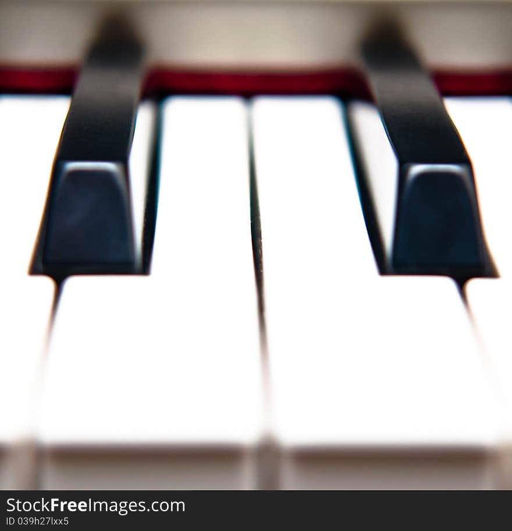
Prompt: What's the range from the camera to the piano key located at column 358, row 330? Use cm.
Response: 12.5 cm

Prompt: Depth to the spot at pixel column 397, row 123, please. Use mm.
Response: 144 mm

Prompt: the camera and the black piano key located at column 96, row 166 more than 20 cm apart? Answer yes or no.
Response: no

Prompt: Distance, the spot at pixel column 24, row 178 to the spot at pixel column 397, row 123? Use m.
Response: 0.053 m

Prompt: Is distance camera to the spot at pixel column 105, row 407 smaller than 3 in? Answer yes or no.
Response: no

